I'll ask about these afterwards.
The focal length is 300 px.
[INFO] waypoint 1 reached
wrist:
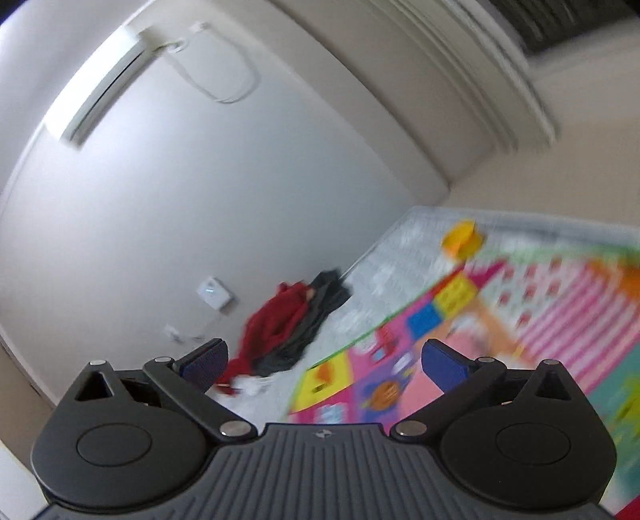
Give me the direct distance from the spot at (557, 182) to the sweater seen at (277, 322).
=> About 50 inches
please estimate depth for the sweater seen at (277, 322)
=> About 49 inches
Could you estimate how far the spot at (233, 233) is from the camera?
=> About 59 inches
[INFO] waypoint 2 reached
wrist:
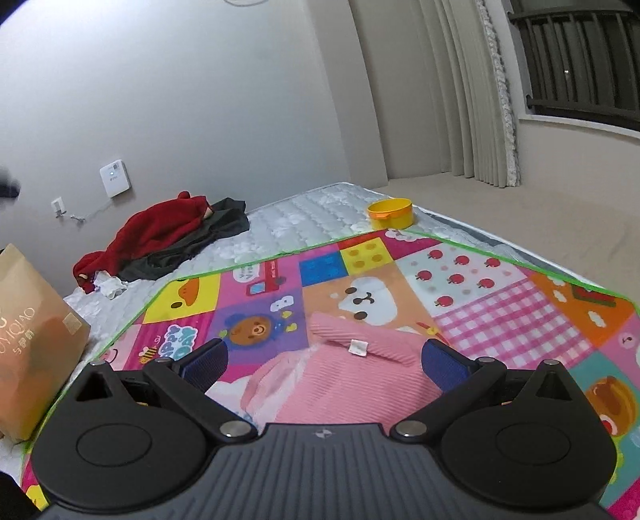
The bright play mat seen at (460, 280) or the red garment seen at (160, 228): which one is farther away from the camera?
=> The red garment
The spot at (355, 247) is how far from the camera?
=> About 27 inches
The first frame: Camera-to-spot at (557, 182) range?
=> About 32 inches
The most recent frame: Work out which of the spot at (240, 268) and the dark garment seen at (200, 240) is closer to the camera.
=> The spot at (240, 268)
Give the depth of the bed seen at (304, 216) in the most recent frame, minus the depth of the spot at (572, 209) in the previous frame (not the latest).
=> 14 inches
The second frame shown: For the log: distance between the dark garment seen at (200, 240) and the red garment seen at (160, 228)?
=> About 7 inches
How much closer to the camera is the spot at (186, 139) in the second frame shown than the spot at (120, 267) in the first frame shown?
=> 11 inches
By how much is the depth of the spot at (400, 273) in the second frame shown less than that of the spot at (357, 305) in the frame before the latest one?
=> 22 inches
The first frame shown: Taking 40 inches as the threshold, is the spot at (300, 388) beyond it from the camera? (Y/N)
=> N
